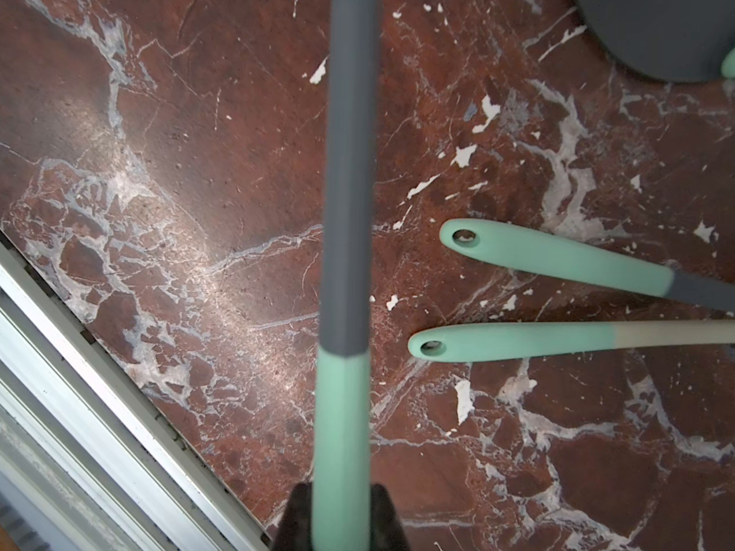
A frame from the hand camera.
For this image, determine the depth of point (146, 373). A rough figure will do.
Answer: 0.22 m
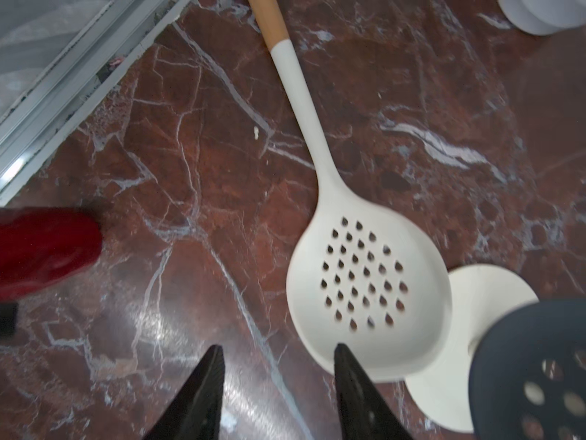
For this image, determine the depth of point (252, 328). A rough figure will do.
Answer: 0.20 m
